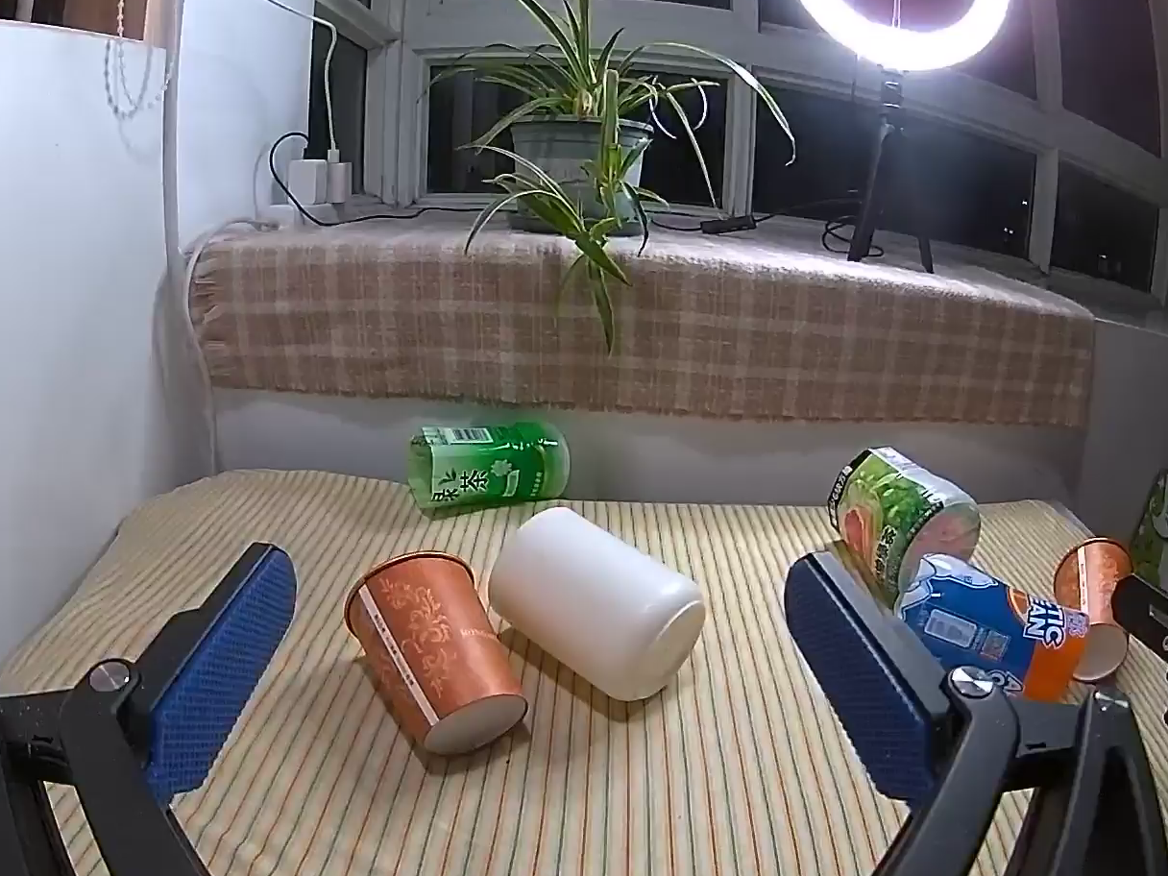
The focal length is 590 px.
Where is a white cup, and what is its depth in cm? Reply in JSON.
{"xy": [592, 599], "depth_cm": 26.3}
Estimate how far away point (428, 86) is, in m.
1.084
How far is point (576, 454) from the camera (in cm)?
50.9
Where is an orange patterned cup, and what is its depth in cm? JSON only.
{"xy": [416, 617], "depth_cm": 25.0}
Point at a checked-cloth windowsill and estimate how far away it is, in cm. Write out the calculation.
Position in the image: (758, 327)
Edge pixels: (637, 411), (645, 249)
Size in the image = sqrt((645 - 637)^2 + (411 - 249)^2) = 162 px
Real size ≈ 13.4 cm
Depth = focal length * real size / size in the image = 590 * 13.4 / 162 = 48.8 cm
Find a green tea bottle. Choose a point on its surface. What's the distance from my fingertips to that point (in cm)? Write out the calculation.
Where the fingertips would meet: at (532, 542), depth ≈ 13.1 cm
Green tea bottle: at (491, 465), depth ≈ 43.7 cm
Forward = object depth - fingertip depth = 43.7 - 13.1 = 30.6 cm
Right of the fingertips ≈ -3.1 cm
Down from the fingertips ≈ 2.3 cm
Straight-line distance = sqrt(forward^2 + right^2 + down^2) = sqrt(30.6^2 + (-3.1)^2 + 2.3^2) = 30.8 cm
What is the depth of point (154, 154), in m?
0.419
